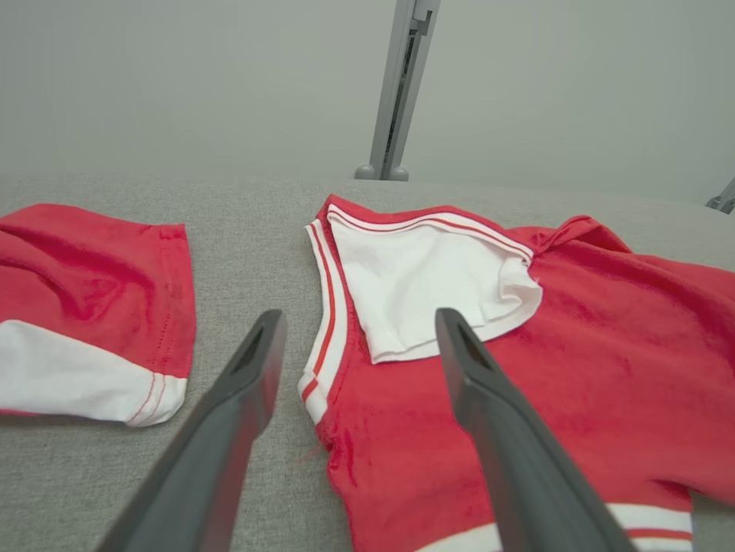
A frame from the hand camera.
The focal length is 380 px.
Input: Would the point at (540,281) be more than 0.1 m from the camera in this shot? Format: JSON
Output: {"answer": true}
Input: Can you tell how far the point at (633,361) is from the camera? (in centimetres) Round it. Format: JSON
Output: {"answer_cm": 21}
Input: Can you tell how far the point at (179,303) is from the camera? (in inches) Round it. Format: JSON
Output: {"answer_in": 8}
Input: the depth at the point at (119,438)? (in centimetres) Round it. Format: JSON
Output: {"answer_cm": 16}
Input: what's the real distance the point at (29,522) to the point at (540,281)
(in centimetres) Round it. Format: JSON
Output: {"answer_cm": 30}
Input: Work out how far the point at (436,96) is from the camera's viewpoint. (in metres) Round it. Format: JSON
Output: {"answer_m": 0.69}
